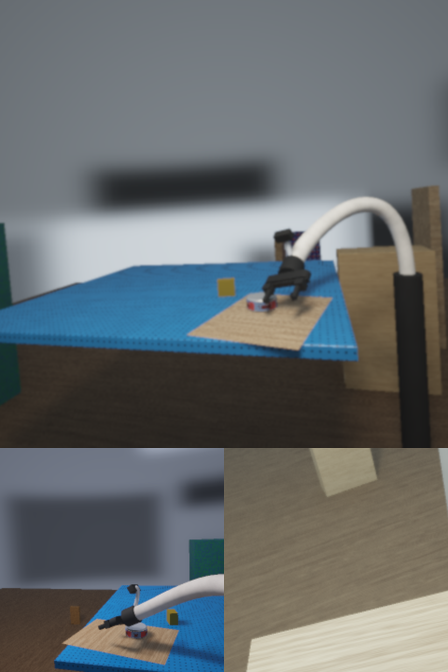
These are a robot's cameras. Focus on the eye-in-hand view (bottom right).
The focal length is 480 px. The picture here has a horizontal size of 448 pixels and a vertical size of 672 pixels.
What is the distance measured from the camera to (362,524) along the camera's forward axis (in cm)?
236.8

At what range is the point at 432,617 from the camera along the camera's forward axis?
0.283 metres

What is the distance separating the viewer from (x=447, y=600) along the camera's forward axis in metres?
0.292

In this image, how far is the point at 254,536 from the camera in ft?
8.391

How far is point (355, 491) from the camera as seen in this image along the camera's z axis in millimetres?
2712
